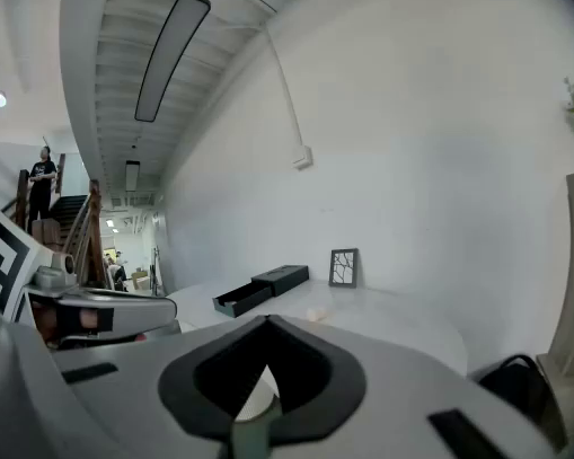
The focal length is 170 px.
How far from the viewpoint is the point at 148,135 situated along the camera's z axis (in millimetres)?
1683

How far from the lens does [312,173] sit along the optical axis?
757mm

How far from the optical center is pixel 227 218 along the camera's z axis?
1242 millimetres

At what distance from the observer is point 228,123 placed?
114.9 cm

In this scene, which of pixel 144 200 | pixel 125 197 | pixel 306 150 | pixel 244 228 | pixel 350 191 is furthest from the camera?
pixel 144 200

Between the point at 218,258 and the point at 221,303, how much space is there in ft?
2.992

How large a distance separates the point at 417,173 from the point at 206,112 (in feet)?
5.922

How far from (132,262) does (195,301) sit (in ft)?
14.991

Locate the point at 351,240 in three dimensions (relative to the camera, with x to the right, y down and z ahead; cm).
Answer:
(26.1, 4.5, 67.7)

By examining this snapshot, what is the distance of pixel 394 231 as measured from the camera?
1.871 ft

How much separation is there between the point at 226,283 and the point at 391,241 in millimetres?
879

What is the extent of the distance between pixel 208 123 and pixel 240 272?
1410 mm

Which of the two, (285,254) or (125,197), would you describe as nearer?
(285,254)

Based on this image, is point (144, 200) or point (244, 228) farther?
point (144, 200)

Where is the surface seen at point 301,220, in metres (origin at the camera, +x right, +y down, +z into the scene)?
(0.071, -0.043, 0.821)

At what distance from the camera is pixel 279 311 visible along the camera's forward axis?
519mm

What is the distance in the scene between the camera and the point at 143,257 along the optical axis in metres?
3.638

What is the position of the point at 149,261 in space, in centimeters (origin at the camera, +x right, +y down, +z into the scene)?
(-354.9, 83.8, 355.1)

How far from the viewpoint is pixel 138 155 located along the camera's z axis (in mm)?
1967

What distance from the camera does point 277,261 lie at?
0.945 m

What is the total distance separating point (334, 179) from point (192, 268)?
1898 mm

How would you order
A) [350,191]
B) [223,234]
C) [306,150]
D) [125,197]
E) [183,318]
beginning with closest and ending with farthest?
1. [183,318]
2. [350,191]
3. [306,150]
4. [223,234]
5. [125,197]

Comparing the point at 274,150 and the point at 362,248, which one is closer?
the point at 362,248
